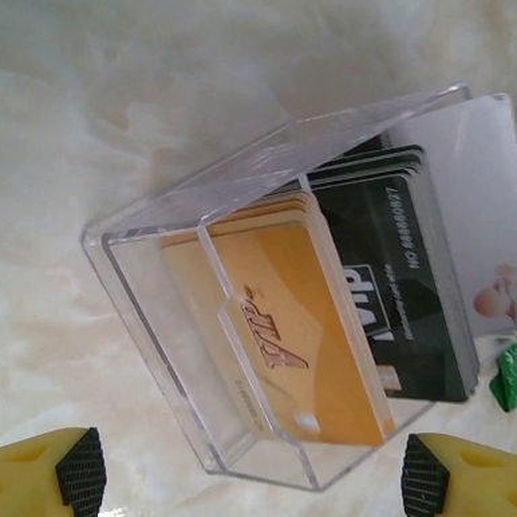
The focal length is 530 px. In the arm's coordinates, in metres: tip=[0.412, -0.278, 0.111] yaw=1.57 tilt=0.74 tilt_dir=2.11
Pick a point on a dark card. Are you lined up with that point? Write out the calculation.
Dark card: pixel (406, 293)
Spot straight below the gripper: (71, 346)
Error right in the picture ~ 0.084 m
Error up in the picture ~ 0.018 m
Picture right, in the arm's axes = (cos(yaw), sin(yaw)) = (cos(1.57), sin(1.57)) = (0.001, 1.000)
Picture up, in the arm's axes = (-sin(yaw), cos(yaw)) = (-1.000, 0.001)
Move = error right * picture right + error up * picture up = 0.084 * (0.001, 1.000) + 0.018 * (-1.000, 0.001) = (-0.018, 0.084) m
Goal = tip + move = (0.412, -0.278) + (-0.018, 0.084) = (0.394, -0.194) m
Distance to move = sqrt((-0.018)**2 + 0.084**2) = 0.086 m
Lined up (within 0.02 m)? 0.086 >= 0.02, so no
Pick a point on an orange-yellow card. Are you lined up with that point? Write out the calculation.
Orange-yellow card: pixel (292, 340)
Spot straight below the gripper: (71, 346)
Error right in the picture ~ 0.055 m
Error up in the picture ~ 0.003 m
Picture right, in the arm's axes = (cos(yaw), sin(yaw)) = (cos(1.57), sin(1.57)) = (0.001, 1.000)
Picture up, in the arm's axes = (-sin(yaw), cos(yaw)) = (-1.000, 0.001)
Move = error right * picture right + error up * picture up = 0.055 * (0.001, 1.000) + 0.003 * (-1.000, 0.001) = (-0.003, 0.055) m
Goal = tip + move = (0.412, -0.278) + (-0.003, 0.055) = (0.409, -0.223) m
Distance to move = sqrt((-0.003)**2 + 0.055**2) = 0.055 m
Lined up (within 0.02 m)? 0.055 >= 0.02, so no
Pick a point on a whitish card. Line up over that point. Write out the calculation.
Whitish card: pixel (486, 220)
Spot straight below the gripper: (71, 346)
Error right in the picture ~ 0.115 m
Error up in the picture ~ 0.041 m
Picture right, in the arm's axes = (cos(yaw), sin(yaw)) = (cos(1.57), sin(1.57)) = (0.001, 1.000)
Picture up, in the arm's axes = (-sin(yaw), cos(yaw)) = (-1.000, 0.001)
Move = error right * picture right + error up * picture up = 0.115 * (0.001, 1.000) + 0.041 * (-1.000, 0.001) = (-0.041, 0.115) m
Goal = tip + move = (0.412, -0.278) + (-0.041, 0.115) = (0.371, -0.163) m
Distance to move = sqrt((-0.041)**2 + 0.115**2) = 0.122 m
Lined up before the move (within 0.02 m)? 0.122 >= 0.02, so no
